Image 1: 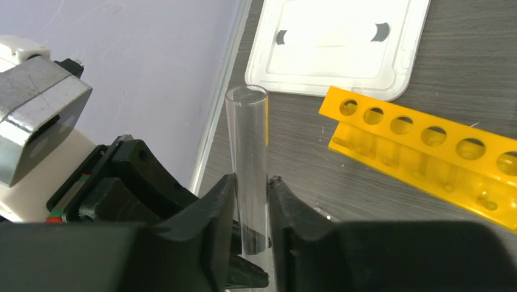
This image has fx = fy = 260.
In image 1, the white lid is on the right.
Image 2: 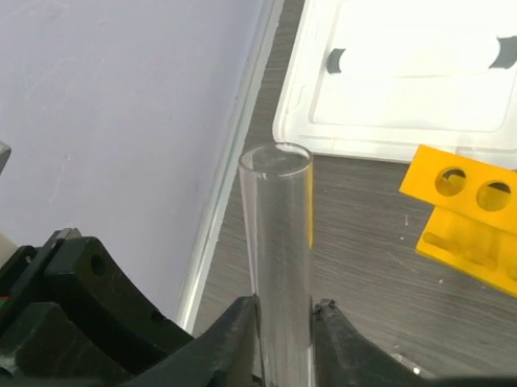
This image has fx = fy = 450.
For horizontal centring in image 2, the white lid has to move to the left.
